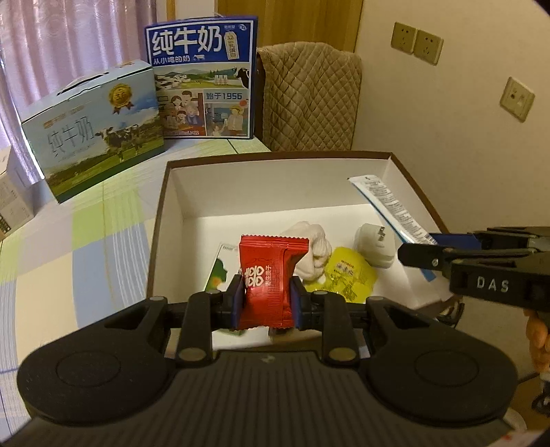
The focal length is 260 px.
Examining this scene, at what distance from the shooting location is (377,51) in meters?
0.656

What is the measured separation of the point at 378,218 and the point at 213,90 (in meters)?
0.412

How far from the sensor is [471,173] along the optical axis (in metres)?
0.561

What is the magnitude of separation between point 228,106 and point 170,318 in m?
0.503

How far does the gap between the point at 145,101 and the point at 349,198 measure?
42.4cm

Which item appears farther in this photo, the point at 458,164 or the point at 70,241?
the point at 458,164

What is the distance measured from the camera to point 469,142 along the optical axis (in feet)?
1.744

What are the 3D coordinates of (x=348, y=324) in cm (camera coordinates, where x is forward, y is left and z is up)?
(7.6, -2.6, -3.4)

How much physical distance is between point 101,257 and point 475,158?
898 millimetres

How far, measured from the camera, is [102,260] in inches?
13.42

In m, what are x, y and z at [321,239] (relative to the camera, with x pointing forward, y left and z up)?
(0.329, -0.069, -0.026)

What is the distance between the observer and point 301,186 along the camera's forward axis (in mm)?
394

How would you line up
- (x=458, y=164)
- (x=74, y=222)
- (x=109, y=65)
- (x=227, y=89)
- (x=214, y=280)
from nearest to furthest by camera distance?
(x=214, y=280), (x=74, y=222), (x=227, y=89), (x=458, y=164), (x=109, y=65)

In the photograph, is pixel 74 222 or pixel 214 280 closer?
pixel 214 280

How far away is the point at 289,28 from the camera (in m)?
0.558

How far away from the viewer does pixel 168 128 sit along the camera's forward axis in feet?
1.769

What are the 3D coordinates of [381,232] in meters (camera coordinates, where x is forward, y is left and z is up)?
(0.363, -0.172, -0.020)

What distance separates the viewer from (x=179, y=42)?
0.392 metres

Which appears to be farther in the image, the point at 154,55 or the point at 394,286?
the point at 154,55

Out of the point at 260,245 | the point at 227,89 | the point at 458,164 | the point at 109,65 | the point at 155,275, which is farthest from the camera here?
the point at 109,65

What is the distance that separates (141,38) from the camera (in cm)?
91.7

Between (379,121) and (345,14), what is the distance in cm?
39.3
